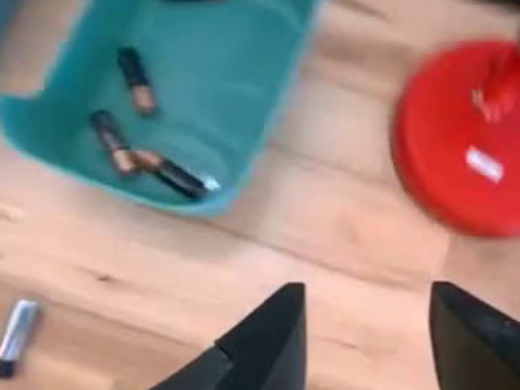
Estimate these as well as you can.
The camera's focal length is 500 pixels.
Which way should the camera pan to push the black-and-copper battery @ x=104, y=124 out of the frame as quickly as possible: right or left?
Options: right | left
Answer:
right
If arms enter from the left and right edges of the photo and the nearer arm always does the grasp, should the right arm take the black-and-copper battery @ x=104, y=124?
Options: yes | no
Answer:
no
